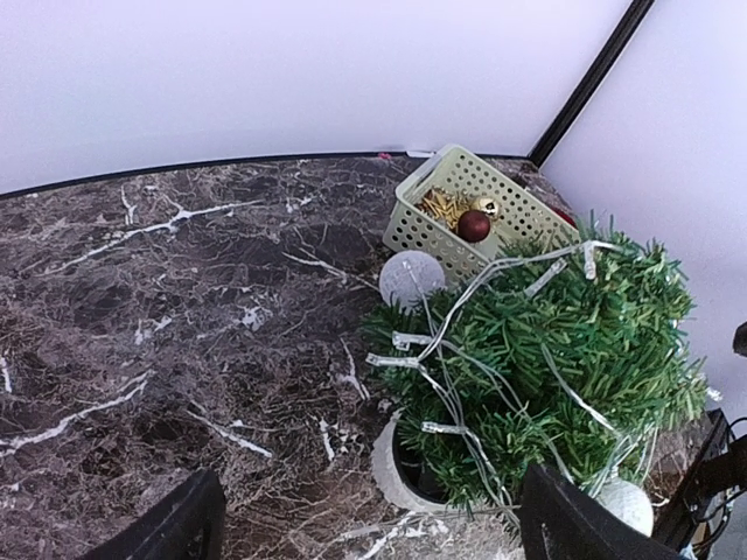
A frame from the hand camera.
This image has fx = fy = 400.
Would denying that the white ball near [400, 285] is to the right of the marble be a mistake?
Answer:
Yes
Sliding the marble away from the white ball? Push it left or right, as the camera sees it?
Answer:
Left
